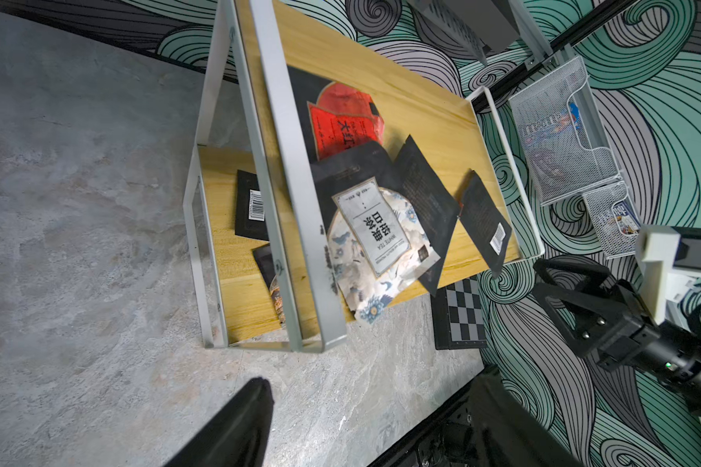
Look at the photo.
the white barcode sticker at (x=252, y=207) depth value: 29.7 centimeters.
fingertip-to-white barcode sticker at (x=252, y=207) lateral offset: 13.4 centimeters to the left.
